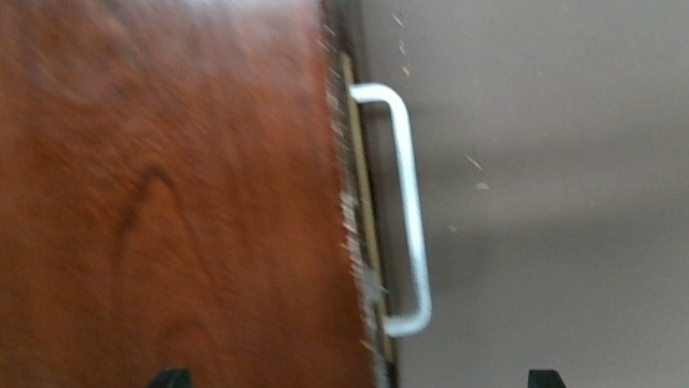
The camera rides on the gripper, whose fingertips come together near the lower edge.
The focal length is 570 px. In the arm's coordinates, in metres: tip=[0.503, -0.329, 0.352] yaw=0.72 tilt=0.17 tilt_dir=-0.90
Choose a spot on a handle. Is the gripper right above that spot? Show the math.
Handle: at (409, 323)
Going straight down, the gripper lands at: (387, 135)
Gap right in the image: about 0.016 m
Gap up in the image: about -0.099 m
Image right, in the arm's axes = (cos(yaw), sin(yaw)) = (cos(0.72), sin(0.72)) = (0.752, 0.659)
Image up, in the arm's axes = (-sin(yaw), cos(yaw)) = (-0.659, 0.752)
Move = gap right * image right + gap up * image up = 0.016 * (0.752, 0.659) + (-0.099) * (-0.659, 0.752) = (0.077, -0.064) m
Target = tip + move = (0.503, -0.329) + (0.077, -0.064) = (0.580, -0.393) m
Distance to move = sqrt(0.077^2 + (-0.064)^2) = 0.100 m
Lined up (within 0.02 m)? 0.100 >= 0.02, so no
